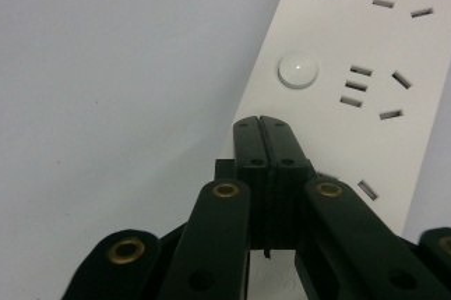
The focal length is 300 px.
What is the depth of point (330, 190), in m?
0.076
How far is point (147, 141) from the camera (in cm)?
15.8
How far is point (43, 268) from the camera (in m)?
0.151
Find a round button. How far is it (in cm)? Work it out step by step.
Location: (298, 70)
Edge pixels: (278, 70), (317, 70)
Apparent span = 317 - 278 = 39 px
Physical span ≈ 1.5 cm
Distance from the camera = focal length × physical span / apparent span = 300 × 1.5 / 39 = 11.5 cm
